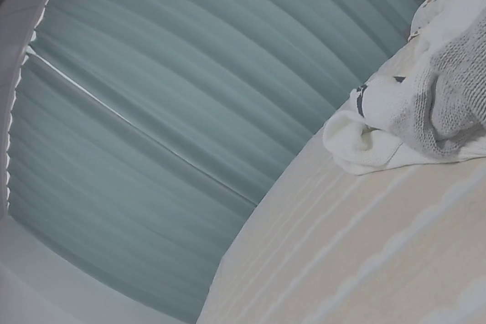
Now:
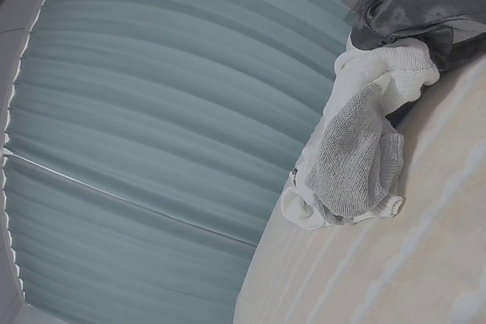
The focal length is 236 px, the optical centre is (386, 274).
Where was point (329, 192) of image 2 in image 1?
[485, 75]
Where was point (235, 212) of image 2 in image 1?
[242, 163]
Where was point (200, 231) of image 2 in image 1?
[200, 176]
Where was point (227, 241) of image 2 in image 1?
[226, 193]
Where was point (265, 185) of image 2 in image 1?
[281, 141]
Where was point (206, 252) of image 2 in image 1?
[201, 200]
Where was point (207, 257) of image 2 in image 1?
[201, 206]
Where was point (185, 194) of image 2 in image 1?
[194, 132]
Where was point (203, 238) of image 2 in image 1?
[201, 184]
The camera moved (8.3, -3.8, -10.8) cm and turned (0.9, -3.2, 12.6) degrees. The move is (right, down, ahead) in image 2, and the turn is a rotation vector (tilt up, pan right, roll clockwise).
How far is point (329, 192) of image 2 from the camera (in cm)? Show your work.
In image 1: (485, 75)
Lens distortion: too large to triangulate
Estimated depth ≈ 20.3 cm
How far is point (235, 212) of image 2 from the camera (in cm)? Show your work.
In image 1: (242, 163)
Lens distortion: too large to triangulate
Estimated depth ≈ 137.4 cm
